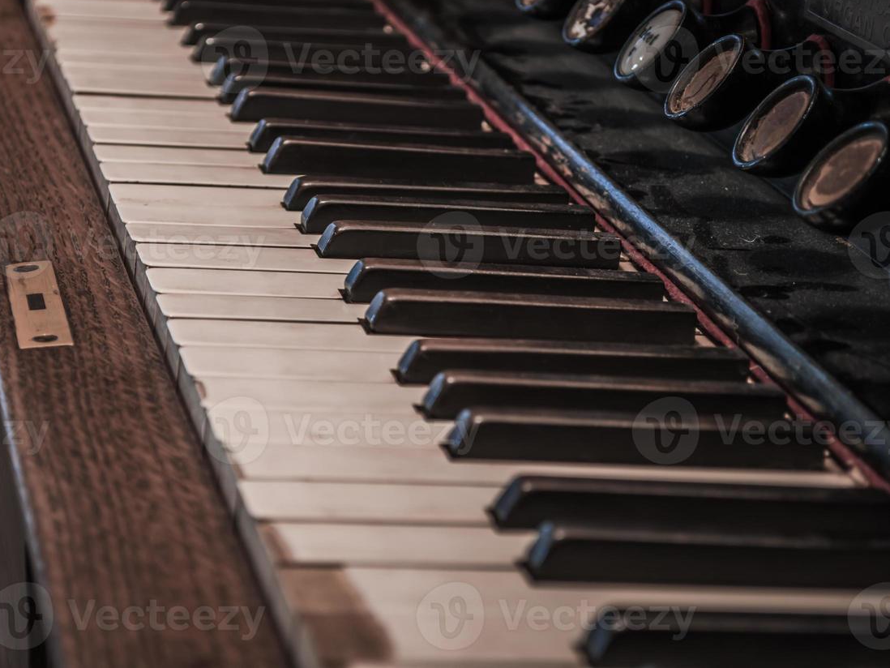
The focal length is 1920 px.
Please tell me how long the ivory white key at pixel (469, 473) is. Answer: 140 mm.
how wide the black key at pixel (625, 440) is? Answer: 11 mm.
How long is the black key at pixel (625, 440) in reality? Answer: 88 mm.
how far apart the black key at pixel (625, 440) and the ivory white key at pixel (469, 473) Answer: 40 mm.
